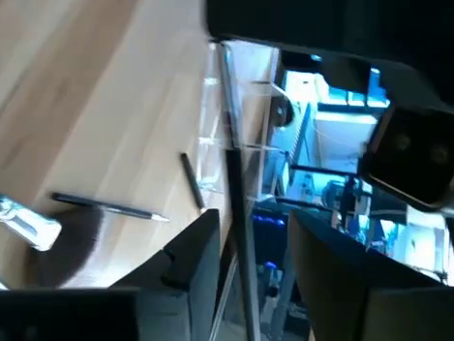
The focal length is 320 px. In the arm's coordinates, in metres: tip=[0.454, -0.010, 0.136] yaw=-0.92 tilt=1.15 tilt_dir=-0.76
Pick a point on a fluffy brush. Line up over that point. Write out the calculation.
Fluffy brush: at (63, 237)
Spot straight below the gripper: (5, 177)
Offset right in the image ≈ 0.025 m
Offset up in the image ≈ -0.044 m
Image right, in the arm's axes = (cos(yaw), sin(yaw)) = (cos(-0.92), sin(-0.92)) = (0.606, -0.796)
Image up, in the arm's axes = (-sin(yaw), cos(yaw)) = (0.796, 0.606)
Move = offset right × image right + offset up × image up = 0.025 × (0.606, -0.796) + (-0.044) × (0.796, 0.606) = (-0.020, -0.047) m
Target = tip + move = (0.454, -0.010) + (-0.020, -0.047) = (0.434, -0.057) m
Distance to move = √((-0.020)² + (-0.047)²) = 0.051 m
Lined up to begin with (within 0.02 m)? 0.051 ≥ 0.02, so no
